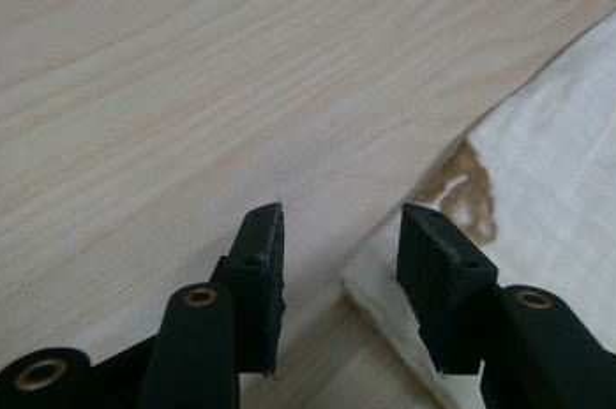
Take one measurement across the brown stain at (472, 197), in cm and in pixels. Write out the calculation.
Physical size ≈ 2.3 cm
Opposite edges: (441, 170), (493, 215)
Size in the image = √((493 - 441)² + (215 - 170)²) = 69 px
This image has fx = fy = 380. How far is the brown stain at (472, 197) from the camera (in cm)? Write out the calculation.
Depth = focal length × physical size / size in the image = 380 × 2.3 / 69 = 12.7 cm
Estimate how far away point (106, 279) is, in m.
0.117
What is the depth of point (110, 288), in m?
0.116
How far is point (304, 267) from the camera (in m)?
0.122
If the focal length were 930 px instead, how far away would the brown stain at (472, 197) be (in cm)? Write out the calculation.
Depth = focal length × physical size / size in the image = 930 × 2.3 / 69 = 31.0 cm
